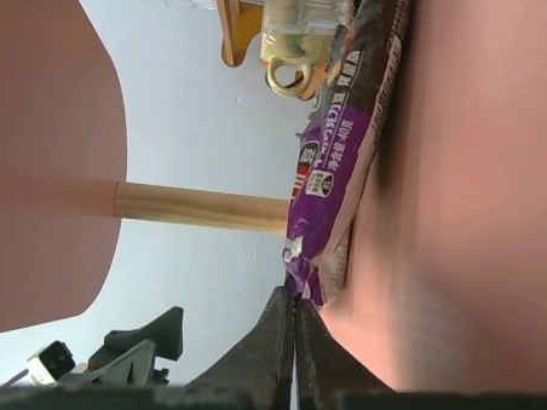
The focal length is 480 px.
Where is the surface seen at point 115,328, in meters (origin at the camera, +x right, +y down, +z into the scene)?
(-0.316, 0.248, 0.950)

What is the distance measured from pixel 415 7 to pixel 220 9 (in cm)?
41.4

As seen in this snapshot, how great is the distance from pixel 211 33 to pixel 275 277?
47.2cm

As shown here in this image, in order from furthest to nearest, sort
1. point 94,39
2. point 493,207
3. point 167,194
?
point 167,194
point 94,39
point 493,207

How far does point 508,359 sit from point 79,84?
0.273m

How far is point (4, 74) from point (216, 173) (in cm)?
71.1

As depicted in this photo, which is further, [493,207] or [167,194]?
[167,194]

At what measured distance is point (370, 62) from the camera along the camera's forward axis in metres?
0.156

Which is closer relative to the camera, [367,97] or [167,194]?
[367,97]

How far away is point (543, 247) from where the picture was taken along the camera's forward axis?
0.075 meters

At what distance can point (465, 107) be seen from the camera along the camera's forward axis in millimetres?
111

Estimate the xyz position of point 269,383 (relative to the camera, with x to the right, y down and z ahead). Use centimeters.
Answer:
(-0.1, 2.9, 7.4)

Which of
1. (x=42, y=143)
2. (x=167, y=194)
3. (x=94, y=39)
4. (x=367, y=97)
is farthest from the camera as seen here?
(x=167, y=194)

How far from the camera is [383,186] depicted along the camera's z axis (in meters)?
0.179

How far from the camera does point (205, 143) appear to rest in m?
0.904

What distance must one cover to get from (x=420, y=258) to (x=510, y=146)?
49 millimetres

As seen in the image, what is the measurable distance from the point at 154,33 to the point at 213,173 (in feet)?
0.876

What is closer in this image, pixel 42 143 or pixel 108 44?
pixel 42 143

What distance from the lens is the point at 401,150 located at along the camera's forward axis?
16.0cm

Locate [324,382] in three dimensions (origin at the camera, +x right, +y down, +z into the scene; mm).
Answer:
(8, 29, 74)

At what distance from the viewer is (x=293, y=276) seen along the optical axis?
14.2 cm

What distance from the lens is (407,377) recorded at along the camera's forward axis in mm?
130

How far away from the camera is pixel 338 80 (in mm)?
159
